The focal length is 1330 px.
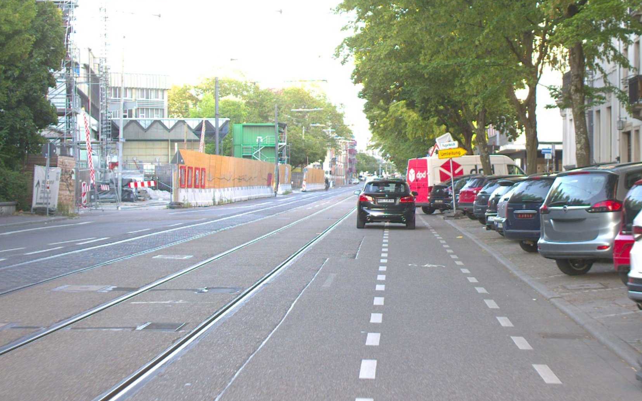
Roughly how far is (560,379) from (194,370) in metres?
2.75

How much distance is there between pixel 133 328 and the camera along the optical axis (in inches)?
496

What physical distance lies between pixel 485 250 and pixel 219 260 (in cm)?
640

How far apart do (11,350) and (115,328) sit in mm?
1614

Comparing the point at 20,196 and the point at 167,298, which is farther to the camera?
the point at 20,196

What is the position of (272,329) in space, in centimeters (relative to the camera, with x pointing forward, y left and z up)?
(1280, 47, -123)

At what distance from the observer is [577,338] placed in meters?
12.6

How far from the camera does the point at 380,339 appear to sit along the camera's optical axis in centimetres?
1218

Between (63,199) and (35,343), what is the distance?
45.1 metres

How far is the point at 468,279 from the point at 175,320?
23.4 feet

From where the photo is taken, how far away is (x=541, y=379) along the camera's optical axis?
1003 centimetres

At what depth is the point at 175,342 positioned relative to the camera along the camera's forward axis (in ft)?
38.2

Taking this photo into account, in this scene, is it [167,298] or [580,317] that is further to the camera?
[167,298]

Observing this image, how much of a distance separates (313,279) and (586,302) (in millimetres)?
4433

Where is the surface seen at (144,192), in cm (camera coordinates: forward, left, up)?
(6666, 882, 39)

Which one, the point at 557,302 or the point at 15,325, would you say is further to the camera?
the point at 557,302

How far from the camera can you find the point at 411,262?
75.6ft

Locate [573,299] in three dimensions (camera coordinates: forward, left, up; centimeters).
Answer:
(1615, -306, -119)

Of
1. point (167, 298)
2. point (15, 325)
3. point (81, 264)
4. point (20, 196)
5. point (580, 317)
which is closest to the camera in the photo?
point (15, 325)

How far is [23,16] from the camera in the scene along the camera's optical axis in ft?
138

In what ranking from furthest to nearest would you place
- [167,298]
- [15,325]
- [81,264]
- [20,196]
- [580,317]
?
[20,196] > [81,264] > [167,298] > [580,317] > [15,325]

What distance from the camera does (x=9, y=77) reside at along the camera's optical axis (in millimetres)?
43865

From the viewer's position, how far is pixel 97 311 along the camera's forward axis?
14.5 metres
